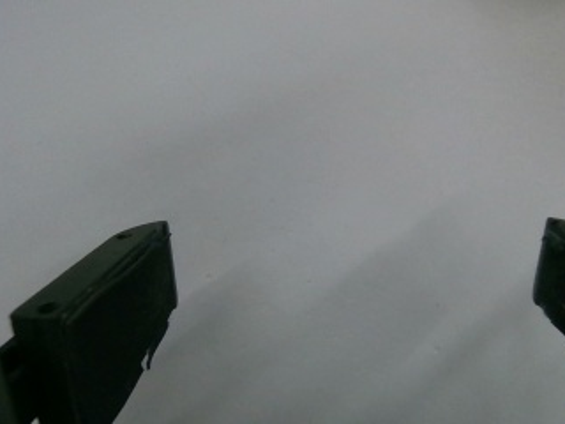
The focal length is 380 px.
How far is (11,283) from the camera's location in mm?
124

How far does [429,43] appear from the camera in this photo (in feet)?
0.565

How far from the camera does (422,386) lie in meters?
0.106

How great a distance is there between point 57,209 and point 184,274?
0.051 m

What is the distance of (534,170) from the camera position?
0.455 feet

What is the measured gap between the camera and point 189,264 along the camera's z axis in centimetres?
12.5

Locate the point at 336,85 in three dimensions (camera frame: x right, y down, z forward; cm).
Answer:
(2.3, -5.3, 16.0)

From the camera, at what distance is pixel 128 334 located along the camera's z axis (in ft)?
0.240

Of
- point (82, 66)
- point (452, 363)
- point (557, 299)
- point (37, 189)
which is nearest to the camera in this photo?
point (557, 299)

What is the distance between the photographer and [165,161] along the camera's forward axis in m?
0.144

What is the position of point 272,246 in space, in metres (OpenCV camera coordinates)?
(-0.003, 0.011, 0.127)

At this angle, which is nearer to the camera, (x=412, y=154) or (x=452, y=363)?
(x=452, y=363)

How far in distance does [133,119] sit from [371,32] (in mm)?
112

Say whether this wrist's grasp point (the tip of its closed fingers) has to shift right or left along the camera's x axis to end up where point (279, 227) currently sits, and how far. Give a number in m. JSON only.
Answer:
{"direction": "left", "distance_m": 0.020}

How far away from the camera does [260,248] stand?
0.417ft

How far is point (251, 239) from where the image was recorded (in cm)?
12.8

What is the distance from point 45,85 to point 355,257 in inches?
5.56

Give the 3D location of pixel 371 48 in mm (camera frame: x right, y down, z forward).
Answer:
(41, -74, 171)

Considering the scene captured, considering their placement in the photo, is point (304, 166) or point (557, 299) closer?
point (557, 299)

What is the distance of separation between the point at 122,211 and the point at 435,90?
0.132 m

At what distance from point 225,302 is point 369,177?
0.219ft

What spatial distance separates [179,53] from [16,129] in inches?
2.71

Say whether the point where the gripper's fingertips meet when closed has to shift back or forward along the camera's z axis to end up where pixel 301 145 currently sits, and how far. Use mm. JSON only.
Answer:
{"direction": "forward", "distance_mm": 34}

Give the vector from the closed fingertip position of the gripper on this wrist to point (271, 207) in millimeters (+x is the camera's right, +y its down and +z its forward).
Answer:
(-23, -9, 22)

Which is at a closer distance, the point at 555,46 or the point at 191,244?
the point at 191,244

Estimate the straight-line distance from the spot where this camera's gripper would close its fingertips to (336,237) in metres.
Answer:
0.016

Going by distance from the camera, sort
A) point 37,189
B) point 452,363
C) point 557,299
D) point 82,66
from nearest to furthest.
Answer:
point 557,299 < point 452,363 < point 37,189 < point 82,66
